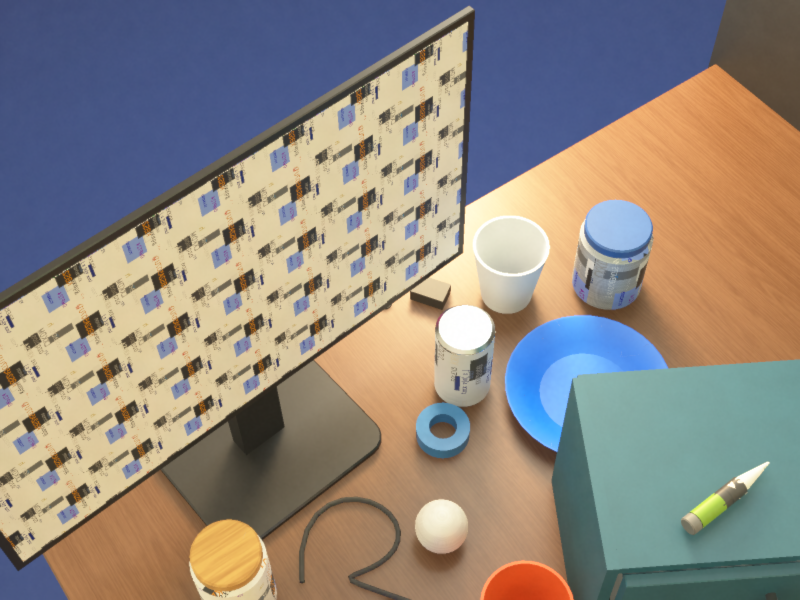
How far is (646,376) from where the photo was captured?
3.686 feet

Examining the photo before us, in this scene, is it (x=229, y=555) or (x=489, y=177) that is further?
(x=489, y=177)

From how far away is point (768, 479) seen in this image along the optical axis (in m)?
1.059

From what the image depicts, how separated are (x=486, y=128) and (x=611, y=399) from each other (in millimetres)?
1750

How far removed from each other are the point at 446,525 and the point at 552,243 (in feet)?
1.445

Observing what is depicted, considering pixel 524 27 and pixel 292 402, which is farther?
pixel 524 27

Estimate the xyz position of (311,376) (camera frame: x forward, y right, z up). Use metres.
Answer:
(1.376, -0.104, -0.090)

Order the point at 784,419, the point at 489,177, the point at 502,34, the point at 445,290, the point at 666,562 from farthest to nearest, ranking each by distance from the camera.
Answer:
the point at 502,34 > the point at 489,177 > the point at 445,290 > the point at 784,419 > the point at 666,562

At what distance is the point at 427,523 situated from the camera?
1223 mm

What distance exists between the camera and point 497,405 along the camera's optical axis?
4.468 ft

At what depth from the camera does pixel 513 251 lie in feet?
4.717

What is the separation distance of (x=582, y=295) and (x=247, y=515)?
0.485 m

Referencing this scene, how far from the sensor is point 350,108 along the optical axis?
1.012 meters

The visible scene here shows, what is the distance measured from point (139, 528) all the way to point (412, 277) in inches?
16.04

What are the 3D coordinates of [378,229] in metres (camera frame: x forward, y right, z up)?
(1.176, -0.022, 0.071)

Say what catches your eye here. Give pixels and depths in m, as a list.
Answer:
- can [463, 355]: 1.264 m
- ball [441, 526]: 1.218 m

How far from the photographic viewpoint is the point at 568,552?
1.218m

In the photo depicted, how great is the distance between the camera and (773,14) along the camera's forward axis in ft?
5.025
